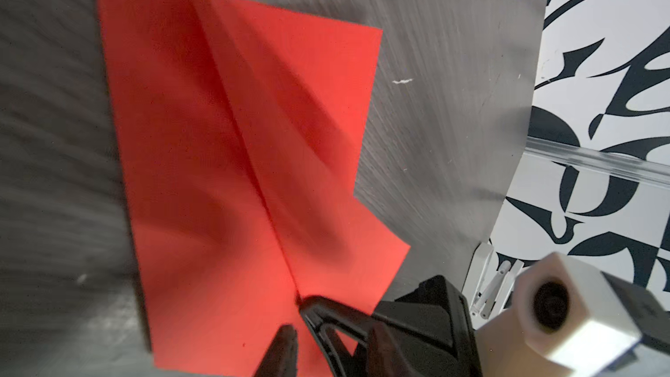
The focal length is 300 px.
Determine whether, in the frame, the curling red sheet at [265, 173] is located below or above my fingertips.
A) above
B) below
A
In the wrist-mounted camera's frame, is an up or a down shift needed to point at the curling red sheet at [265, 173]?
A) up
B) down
A
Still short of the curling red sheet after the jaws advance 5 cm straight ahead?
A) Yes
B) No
B
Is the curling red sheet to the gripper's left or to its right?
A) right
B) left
B
